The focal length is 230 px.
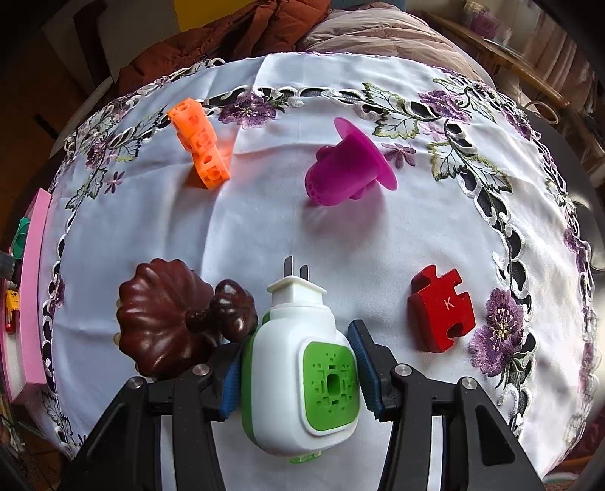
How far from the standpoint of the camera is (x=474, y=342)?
0.357 feet

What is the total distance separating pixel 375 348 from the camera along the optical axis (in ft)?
0.303

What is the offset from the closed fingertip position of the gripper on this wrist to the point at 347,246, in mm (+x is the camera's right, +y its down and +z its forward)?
(26, -47, 7)

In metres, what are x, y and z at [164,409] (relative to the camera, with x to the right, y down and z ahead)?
(-0.049, 0.052, 0.060)

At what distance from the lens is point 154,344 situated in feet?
0.253

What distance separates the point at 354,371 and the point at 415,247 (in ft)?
0.279

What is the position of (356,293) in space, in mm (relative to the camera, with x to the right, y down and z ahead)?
(31, 16, 127)

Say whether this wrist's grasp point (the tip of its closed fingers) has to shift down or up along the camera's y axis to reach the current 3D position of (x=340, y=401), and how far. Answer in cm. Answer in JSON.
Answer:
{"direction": "down", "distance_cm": 1.9}

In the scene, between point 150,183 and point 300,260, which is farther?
point 150,183

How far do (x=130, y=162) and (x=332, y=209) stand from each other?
0.209 m

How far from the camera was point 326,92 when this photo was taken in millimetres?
183

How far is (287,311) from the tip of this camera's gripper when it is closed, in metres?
0.041

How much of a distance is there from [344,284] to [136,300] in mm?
106

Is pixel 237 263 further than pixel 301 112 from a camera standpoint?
No

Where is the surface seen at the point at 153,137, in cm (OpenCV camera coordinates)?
(-15.6, -13.5, 18.3)

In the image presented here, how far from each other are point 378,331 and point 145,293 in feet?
0.384

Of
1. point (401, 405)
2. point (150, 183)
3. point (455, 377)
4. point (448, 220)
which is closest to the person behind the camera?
point (401, 405)

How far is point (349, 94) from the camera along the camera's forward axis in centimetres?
18.0

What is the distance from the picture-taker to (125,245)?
0.146 metres

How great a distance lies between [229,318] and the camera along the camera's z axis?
81mm

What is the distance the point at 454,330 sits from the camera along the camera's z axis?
4.14 inches

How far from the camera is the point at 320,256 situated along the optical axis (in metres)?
0.135

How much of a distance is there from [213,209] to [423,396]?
0.514ft

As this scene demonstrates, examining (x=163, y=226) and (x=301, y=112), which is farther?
(x=301, y=112)

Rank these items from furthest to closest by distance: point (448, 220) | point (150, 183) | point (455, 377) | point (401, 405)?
point (150, 183) > point (448, 220) > point (455, 377) > point (401, 405)

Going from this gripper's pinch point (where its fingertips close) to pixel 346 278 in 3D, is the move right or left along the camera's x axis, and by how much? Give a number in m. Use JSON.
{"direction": "right", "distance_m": 0.025}

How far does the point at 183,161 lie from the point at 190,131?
52 mm
